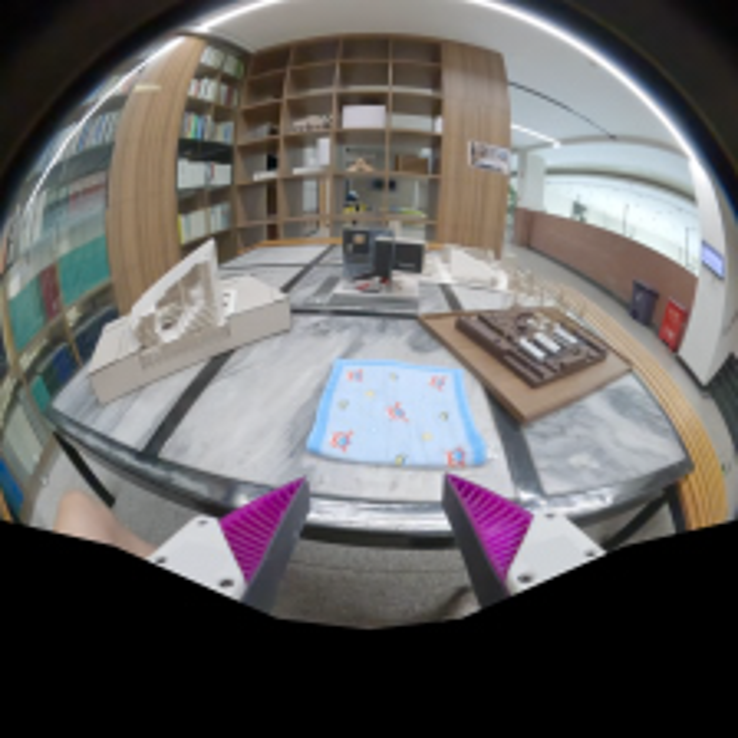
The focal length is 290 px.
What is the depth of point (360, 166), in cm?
237.6
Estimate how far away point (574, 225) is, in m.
4.33
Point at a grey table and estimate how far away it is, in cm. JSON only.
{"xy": [248, 413], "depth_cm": 45.7}
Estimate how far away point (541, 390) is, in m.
0.52
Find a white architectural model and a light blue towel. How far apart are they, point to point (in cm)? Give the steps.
White architectural model: pixel (182, 324), depth ≈ 54.7 cm
Light blue towel: pixel (403, 413), depth ≈ 46.6 cm
Difference in the image plane ≈ 50.7 cm
Depth difference = 54.7 − 46.6 = 8.1 cm
Distance = √(difference in the image plane² + depth difference²) = √(50.7² + 8.1²) = 51.3 cm
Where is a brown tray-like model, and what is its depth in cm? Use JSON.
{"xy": [538, 350], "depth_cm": 58.0}
